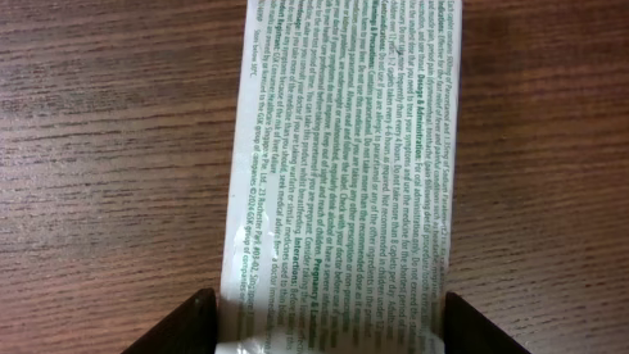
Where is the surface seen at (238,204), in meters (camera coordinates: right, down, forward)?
(-0.016, 0.006, 0.088)

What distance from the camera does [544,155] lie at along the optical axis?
0.406ft

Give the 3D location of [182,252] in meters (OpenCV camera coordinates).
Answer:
(-0.040, 0.023, 0.131)

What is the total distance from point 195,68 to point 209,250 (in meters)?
0.06

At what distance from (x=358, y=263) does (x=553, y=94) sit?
0.09m

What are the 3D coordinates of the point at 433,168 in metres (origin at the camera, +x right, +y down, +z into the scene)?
(0.024, -0.002, 0.084)

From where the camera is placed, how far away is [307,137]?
0.285 ft

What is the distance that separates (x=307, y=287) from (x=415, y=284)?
2.1 cm

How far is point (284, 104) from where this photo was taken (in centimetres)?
8.8

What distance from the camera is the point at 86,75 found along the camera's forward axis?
0.412 ft

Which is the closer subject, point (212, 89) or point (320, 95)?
point (320, 95)

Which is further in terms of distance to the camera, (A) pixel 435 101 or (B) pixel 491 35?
(B) pixel 491 35

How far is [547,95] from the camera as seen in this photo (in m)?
0.12

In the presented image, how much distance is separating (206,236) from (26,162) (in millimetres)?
59

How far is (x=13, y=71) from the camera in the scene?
0.13 m

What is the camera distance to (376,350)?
81 mm

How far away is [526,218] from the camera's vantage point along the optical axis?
0.13 m

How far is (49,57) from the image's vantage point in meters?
0.12

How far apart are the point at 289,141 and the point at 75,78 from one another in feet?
0.26

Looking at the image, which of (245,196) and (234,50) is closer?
(245,196)

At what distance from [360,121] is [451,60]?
0.076 ft
